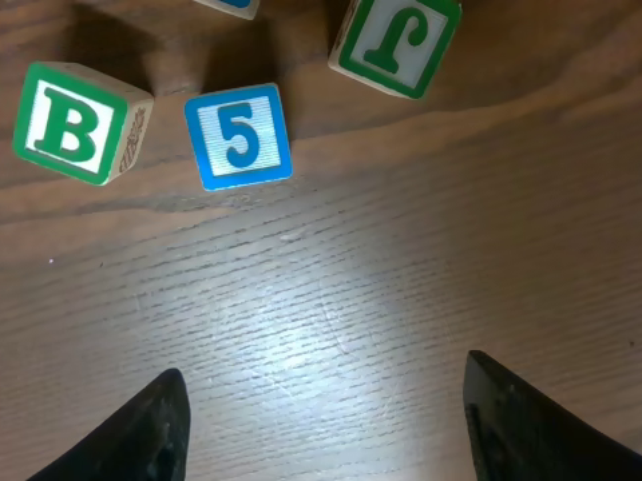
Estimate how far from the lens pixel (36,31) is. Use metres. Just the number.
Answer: 0.147
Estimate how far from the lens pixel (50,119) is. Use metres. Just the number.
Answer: 0.130
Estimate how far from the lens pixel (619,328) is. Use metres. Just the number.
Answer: 0.217
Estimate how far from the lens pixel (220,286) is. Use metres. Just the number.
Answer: 0.188
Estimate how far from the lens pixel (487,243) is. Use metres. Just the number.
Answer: 0.193
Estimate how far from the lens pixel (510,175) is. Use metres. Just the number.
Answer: 0.182
